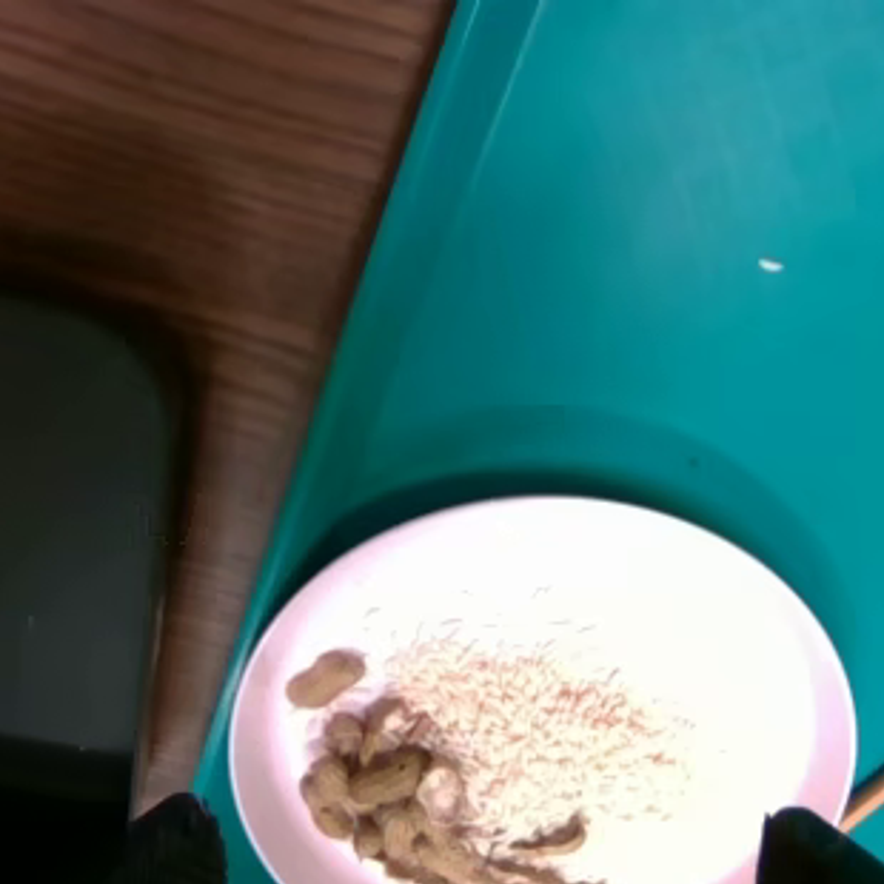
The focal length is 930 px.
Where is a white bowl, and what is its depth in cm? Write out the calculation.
Pixel: (620, 566)
Edge pixels: (232, 744), (854, 744)
Size in pixels = 854 - 232 = 622 px
Actual size: about 18.4 cm
Distance from the camera = focal length * actual size / size in pixels = 930 * 18.4 / 622 = 27.5 cm
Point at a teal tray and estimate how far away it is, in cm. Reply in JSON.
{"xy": [874, 280], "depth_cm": 23.5}
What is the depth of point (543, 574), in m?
0.264
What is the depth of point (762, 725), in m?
0.282
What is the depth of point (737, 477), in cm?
25.8
